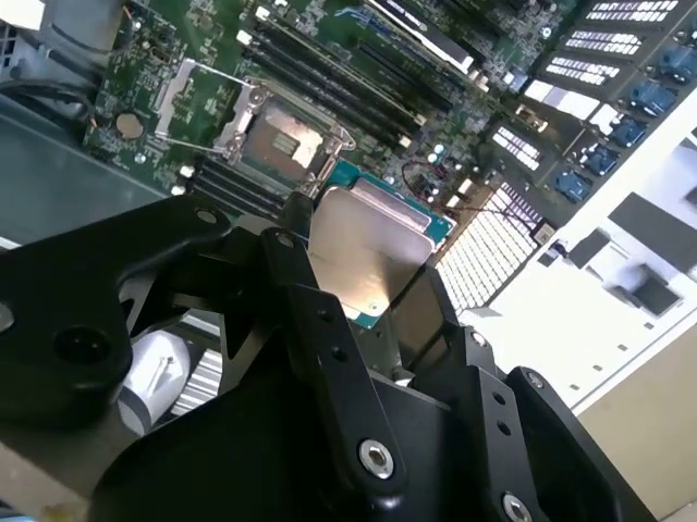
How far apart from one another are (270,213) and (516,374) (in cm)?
31.1

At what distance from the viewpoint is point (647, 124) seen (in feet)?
0.794

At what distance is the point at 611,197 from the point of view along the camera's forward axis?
236mm

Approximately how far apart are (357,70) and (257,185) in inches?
5.05

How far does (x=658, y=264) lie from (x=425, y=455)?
1.644 feet

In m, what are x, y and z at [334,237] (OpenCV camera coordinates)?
(-0.004, -0.007, 0.138)

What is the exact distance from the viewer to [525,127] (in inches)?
12.42

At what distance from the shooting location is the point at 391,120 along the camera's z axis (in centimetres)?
35.3

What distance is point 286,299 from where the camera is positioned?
3.41 inches

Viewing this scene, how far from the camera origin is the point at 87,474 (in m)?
0.055

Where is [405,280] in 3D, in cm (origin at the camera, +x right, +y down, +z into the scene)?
(2.0, 0.7, 14.6)

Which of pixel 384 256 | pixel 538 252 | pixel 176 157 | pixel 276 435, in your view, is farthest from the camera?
pixel 176 157

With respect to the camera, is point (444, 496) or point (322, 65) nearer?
point (444, 496)

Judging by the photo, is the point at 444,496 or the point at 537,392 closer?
the point at 444,496

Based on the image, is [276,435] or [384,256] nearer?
[276,435]

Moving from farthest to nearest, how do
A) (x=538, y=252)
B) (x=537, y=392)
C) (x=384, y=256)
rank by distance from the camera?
(x=538, y=252) > (x=384, y=256) > (x=537, y=392)

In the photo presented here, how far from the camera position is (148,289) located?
0.286 feet

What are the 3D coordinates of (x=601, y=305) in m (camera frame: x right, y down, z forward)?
(0.292, 0.052, 0.491)

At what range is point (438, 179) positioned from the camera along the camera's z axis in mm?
381

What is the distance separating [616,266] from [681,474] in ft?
8.035

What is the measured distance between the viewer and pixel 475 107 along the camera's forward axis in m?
0.354

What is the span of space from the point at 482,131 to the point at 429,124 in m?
0.047
